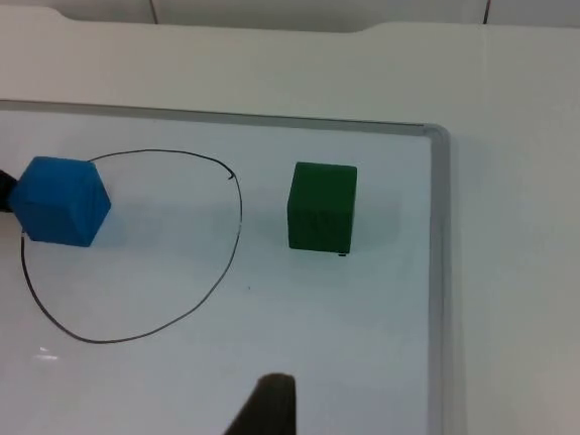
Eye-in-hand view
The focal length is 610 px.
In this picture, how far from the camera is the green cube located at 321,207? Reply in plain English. The range from the camera to the green cube located at 321,207 is 450 mm.
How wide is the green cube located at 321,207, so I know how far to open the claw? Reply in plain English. The true width of the green cube located at 321,207 is 50 mm.
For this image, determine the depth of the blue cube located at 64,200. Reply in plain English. The blue cube located at 64,200 sits 455 mm from the camera.
